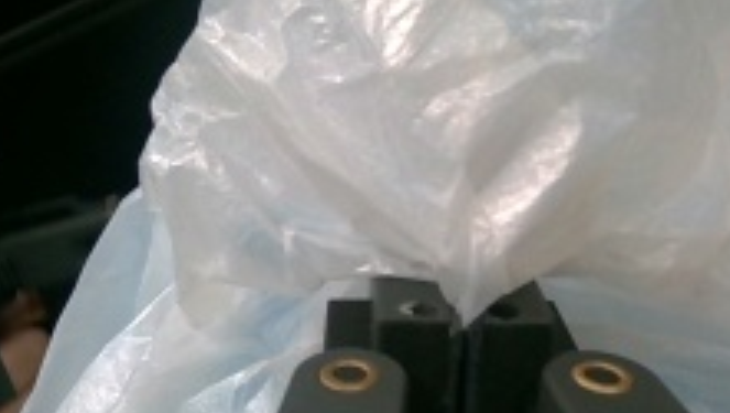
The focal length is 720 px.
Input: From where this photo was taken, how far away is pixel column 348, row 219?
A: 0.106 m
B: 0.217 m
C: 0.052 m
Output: A
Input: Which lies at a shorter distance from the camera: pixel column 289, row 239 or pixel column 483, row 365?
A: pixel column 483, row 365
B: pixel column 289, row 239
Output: A
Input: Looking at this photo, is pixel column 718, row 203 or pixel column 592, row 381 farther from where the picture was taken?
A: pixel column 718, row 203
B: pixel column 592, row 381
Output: A
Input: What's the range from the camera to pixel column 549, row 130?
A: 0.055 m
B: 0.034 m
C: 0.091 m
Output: C
